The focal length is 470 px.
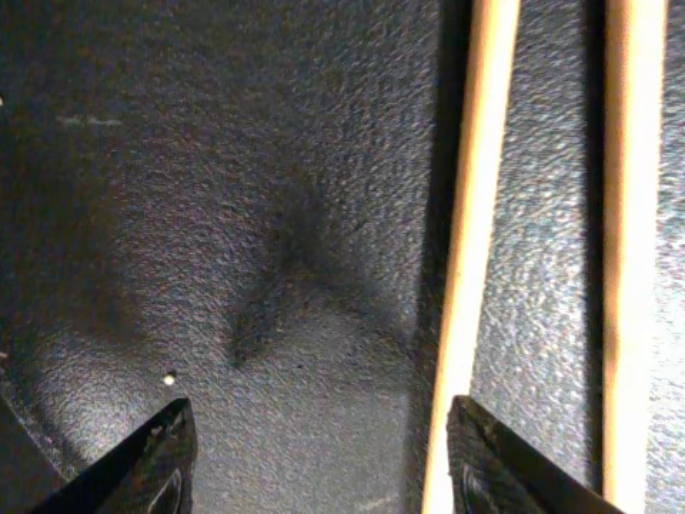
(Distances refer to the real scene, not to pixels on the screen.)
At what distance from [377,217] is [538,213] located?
0.032 m

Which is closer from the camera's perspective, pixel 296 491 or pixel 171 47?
pixel 171 47

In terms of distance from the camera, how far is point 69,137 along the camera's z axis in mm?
87

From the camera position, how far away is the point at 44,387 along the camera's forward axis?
0.350 feet

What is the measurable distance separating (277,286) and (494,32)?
0.203ft

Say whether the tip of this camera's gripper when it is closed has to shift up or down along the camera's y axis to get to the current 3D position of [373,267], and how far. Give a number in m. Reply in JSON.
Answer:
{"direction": "up", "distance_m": 0.032}

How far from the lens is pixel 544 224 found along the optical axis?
9.3 centimetres

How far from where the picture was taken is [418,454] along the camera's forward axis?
0.372 ft

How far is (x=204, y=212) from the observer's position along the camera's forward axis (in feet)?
0.303

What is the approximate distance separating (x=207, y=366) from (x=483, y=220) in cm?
6.7

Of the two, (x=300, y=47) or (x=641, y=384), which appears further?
(x=641, y=384)

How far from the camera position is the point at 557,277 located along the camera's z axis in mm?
97

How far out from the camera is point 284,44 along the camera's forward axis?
8.2 cm

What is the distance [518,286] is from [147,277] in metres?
0.078

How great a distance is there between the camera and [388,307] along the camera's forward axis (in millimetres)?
100

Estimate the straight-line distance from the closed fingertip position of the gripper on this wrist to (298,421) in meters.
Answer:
0.017

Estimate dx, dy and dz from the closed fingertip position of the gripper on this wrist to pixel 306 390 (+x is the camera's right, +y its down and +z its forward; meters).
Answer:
(-0.004, -0.003, 0.012)

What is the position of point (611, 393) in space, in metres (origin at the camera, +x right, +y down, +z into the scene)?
(0.059, 0.030, 0.104)

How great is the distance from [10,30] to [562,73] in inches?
3.90

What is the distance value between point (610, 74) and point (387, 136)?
0.129 feet

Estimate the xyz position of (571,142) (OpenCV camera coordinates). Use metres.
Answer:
(0.043, -0.021, 0.087)

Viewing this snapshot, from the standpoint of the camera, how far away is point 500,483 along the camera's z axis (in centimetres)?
6.9

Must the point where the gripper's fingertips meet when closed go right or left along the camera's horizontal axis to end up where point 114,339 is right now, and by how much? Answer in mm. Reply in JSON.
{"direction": "left", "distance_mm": 47}

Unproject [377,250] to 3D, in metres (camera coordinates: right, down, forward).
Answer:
(0.007, -0.001, 0.095)

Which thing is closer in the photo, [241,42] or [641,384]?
[241,42]
